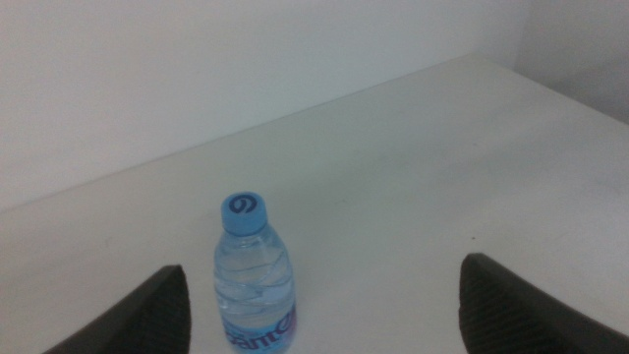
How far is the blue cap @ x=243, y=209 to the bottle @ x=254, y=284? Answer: approx. 2.2 inches
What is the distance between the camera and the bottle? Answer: approx. 12.8 inches
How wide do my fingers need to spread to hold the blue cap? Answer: approx. 1.2 inches
